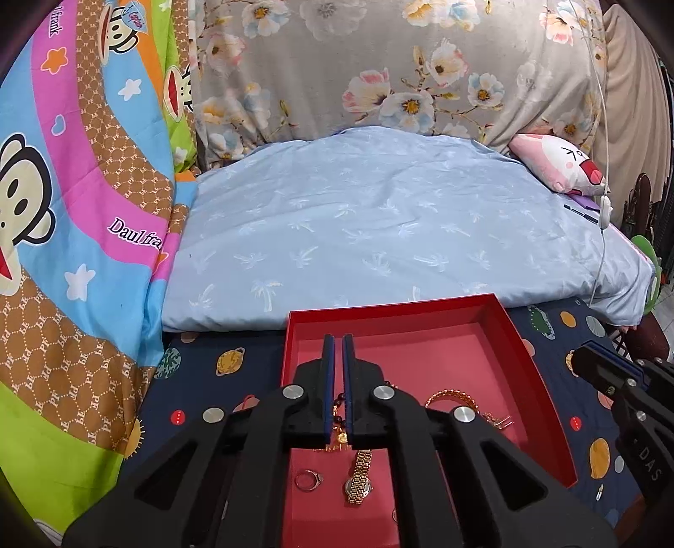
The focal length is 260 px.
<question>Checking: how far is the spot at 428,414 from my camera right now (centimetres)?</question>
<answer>~6.9 centimetres</answer>
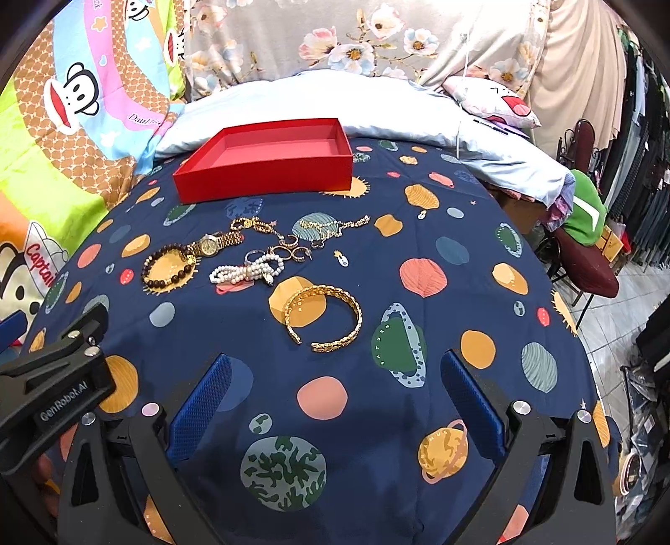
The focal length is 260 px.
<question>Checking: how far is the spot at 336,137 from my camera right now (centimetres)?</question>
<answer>~45.1 centimetres</answer>
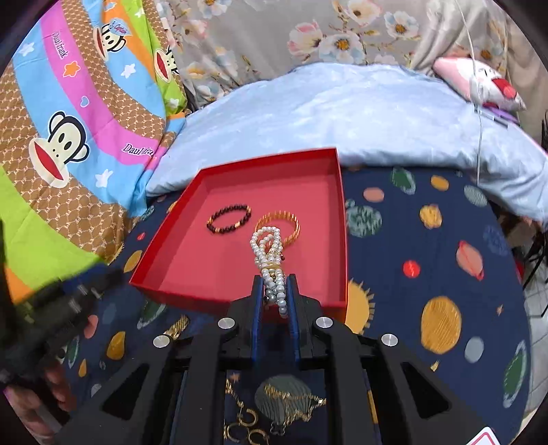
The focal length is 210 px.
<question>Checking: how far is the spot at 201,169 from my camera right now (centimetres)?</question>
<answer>~35.9 centimetres</answer>
